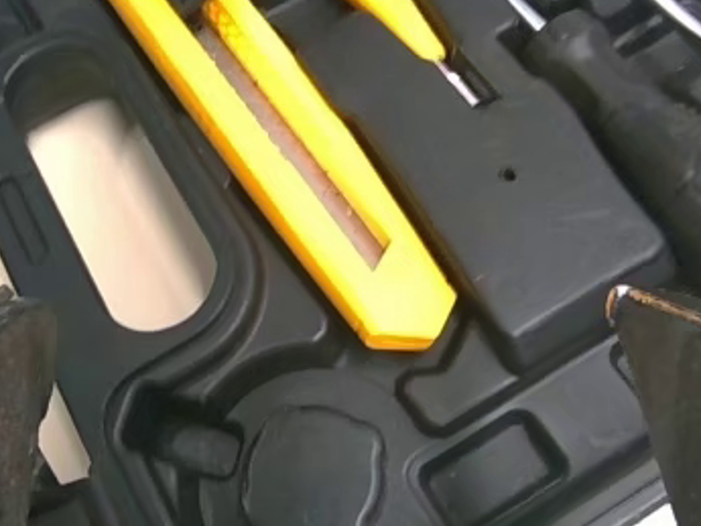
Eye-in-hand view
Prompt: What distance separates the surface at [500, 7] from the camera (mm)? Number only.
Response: 198

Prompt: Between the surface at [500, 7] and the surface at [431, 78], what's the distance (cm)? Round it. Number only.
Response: 3

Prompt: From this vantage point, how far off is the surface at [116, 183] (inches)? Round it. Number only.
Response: 8

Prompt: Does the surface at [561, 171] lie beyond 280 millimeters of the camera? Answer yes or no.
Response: No

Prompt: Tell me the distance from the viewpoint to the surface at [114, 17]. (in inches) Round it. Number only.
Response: 8

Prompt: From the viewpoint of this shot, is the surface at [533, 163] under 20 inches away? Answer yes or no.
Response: Yes

